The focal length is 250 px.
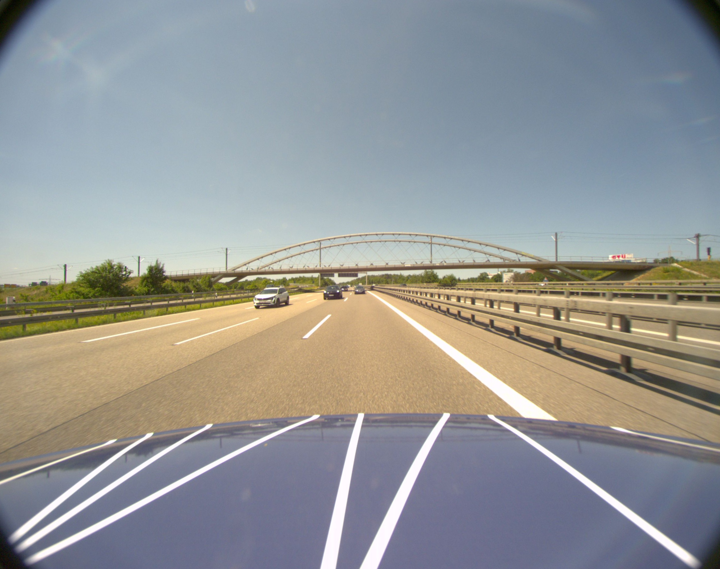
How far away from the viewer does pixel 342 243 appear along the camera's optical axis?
73815 mm

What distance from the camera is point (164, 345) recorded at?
7992 mm

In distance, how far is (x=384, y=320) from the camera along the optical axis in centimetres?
1139

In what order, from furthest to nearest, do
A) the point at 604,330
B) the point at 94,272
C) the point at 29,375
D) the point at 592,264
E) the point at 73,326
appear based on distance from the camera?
the point at 592,264, the point at 94,272, the point at 73,326, the point at 604,330, the point at 29,375

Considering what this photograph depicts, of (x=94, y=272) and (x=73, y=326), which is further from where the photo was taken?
(x=94, y=272)

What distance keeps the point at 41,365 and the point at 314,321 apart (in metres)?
7.99

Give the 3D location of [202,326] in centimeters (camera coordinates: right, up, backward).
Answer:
(-759, -184, -1207)

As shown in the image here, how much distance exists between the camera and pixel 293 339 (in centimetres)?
795

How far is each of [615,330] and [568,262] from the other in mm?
60369

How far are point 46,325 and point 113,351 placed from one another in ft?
35.0

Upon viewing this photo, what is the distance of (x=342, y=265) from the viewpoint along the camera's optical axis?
64.3 meters

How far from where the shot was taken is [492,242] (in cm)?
5795

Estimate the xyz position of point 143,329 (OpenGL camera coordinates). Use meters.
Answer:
(-10.26, -1.96, -11.91)

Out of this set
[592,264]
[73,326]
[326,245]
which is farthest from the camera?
[326,245]

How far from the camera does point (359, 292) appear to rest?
4167 centimetres

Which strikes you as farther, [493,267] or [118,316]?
[493,267]

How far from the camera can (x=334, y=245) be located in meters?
74.8

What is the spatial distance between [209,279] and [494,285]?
58558 millimetres

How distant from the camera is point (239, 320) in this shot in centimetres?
1333

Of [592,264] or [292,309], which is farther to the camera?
[592,264]

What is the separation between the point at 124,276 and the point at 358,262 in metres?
42.8

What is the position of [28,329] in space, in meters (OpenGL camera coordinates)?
(-15.09, -1.92, -11.45)

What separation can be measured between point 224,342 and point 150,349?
1.98 meters
